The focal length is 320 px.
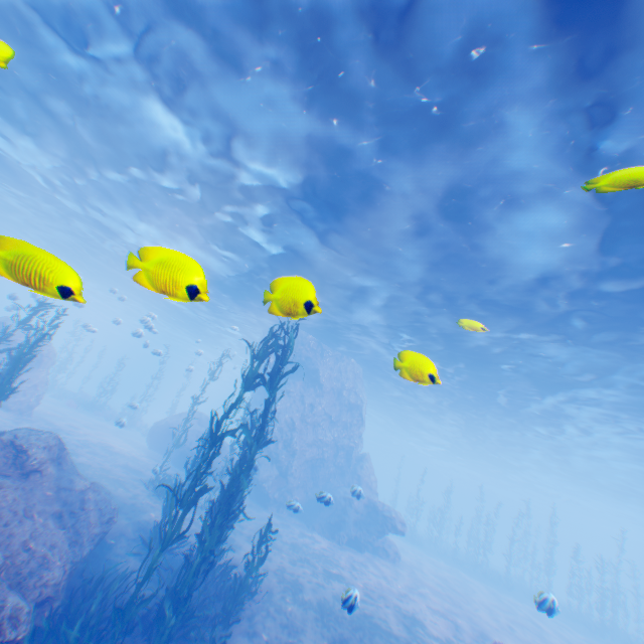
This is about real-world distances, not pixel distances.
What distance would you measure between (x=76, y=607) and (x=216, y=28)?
1481 centimetres

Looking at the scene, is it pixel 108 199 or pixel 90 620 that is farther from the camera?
pixel 108 199

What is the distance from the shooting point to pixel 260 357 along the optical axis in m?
9.90

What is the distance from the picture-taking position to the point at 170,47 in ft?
30.5

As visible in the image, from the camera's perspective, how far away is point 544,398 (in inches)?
827

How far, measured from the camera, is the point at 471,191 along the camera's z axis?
32.0 feet

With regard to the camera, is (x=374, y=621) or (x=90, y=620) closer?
(x=90, y=620)

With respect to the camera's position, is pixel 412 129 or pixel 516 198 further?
pixel 516 198

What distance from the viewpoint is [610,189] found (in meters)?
2.51

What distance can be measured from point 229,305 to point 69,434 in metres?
14.0

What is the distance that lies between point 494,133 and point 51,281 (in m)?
9.59

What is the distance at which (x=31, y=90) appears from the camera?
1309 cm

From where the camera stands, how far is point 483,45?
22.0 ft

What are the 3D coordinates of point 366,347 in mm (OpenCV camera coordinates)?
(3457, 1981, 24859)

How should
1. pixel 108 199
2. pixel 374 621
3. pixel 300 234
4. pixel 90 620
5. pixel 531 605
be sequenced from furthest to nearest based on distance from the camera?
1. pixel 531 605
2. pixel 108 199
3. pixel 300 234
4. pixel 374 621
5. pixel 90 620

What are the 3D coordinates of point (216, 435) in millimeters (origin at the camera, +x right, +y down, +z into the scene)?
(-2962, 3189, 9070)

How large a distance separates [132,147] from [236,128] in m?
6.19

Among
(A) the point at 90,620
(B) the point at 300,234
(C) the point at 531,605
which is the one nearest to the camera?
(A) the point at 90,620

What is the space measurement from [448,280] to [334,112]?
8.13 m

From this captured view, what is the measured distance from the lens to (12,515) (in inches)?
292

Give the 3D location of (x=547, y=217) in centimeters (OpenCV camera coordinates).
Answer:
(673, -310, 959)

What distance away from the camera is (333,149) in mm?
10258

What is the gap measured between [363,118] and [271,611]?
49.3 ft
